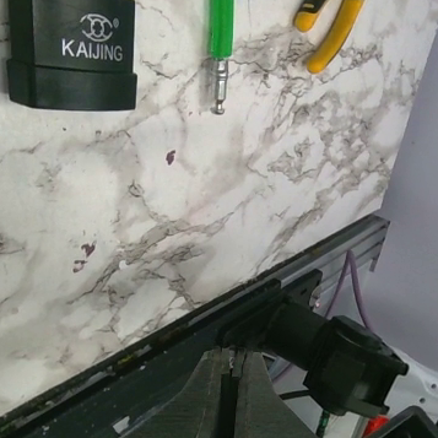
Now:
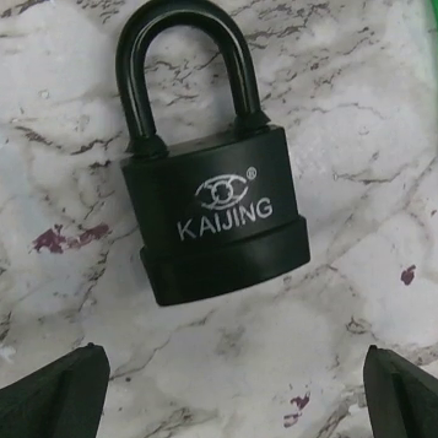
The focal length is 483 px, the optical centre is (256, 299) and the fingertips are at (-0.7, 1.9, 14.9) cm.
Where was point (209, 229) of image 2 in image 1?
[83, 53]
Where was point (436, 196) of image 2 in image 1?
[193, 102]
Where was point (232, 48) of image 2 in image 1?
out of view
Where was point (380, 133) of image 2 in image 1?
[171, 40]
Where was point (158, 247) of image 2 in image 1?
[42, 54]
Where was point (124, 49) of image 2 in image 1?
out of view
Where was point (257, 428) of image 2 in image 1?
[52, 268]
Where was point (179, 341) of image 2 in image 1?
[9, 164]
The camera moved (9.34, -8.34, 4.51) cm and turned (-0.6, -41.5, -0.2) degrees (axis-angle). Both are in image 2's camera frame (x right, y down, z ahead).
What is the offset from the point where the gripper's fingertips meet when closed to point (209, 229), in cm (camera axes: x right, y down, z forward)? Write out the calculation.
Match in image 1: (83, 53)
Lens distortion: small
Corrected for the turn = (83, 53) rotated by (0.6, 41.5, 0.2) degrees = (450, 43)
Parallax in x = 450 - 209 = 241 px
Pixels from centre = 450 - 256 = 194 px
Depth = (focal length * move right - pixels from centre * move ahead) / parallax = (483 * 9.34 - 194 * 4.51) / 241 = (4511.22 - 874.94) / 241 = 3636.28 / 241 = 15.1 cm
Right of the camera = (x - centre x) * depth / focal length = (209 - 256) * 15.1 / 483 = -1.5 cm
Down from the camera = (y - centre y) * depth / focal length = (229 - 299) * 15.1 / 483 = -2.2 cm
Offset = (right, down, depth) - fingertips = (-1.5, -2.2, 15.1) - (-0.7, 1.9, 14.9) = (-0.8, -4.1, 0.2) cm
Is that point where the fingertips would close? no
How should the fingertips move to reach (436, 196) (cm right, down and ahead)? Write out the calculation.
Match in image 1: (193, 102)
Lens distortion: small
Corrected for the turn = (193, 102) rotated by (0.6, 41.5, 0.2) degrees = (584, 57)
Parallax in x = 584 - 436 = 148 px
Pixels from centre = 584 - 256 = 328 px
Depth = (focal length * move right - pixels from centre * move ahead) / parallax = (483 * 9.34 - 328 * 4.51) / 148 = (4511.22 - 1479.28) / 148 = 3031.94 / 148 = 20.5 cm
Right of the camera = (x - centre x) * depth / focal length = (436 - 256) * 20.5 / 483 = 7.6 cm
Down from the camera = (y - centre y) * depth / focal length = (196 - 299) * 20.5 / 483 = -4.4 cm
Offset = (right, down, depth) - fingertips = (7.6, -4.4, 20.5) - (-0.7, 1.9, 14.9) = (8.3, -6.3, 5.6) cm
Is that point where the fingertips would close? no
